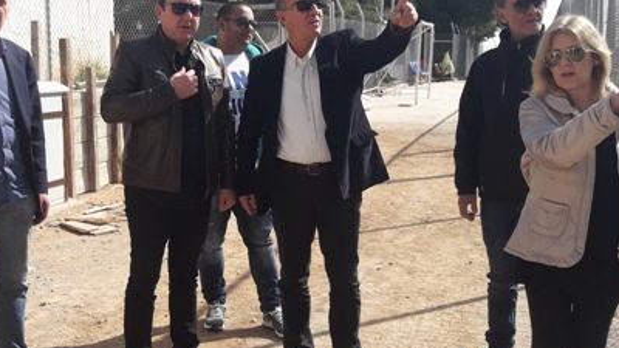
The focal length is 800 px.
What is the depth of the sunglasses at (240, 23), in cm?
399.1
